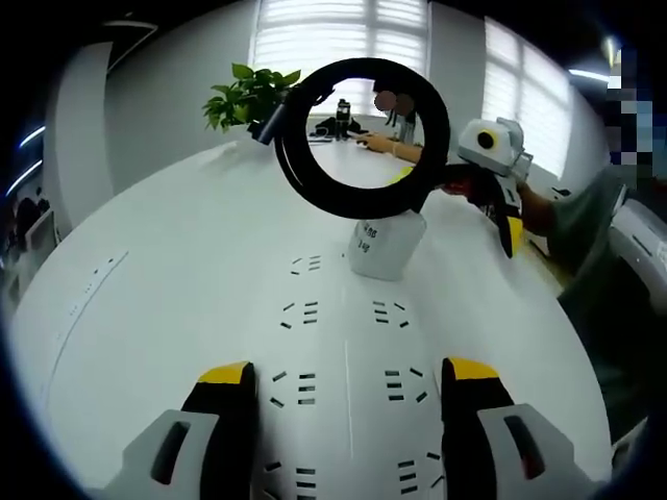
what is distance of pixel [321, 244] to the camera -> 22.9 cm
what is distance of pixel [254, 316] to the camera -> 14.1 cm
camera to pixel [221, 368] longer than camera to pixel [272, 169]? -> no
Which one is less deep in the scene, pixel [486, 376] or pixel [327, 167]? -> pixel [486, 376]
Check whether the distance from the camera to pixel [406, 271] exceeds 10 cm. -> yes
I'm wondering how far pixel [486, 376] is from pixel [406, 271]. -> 13.7 cm
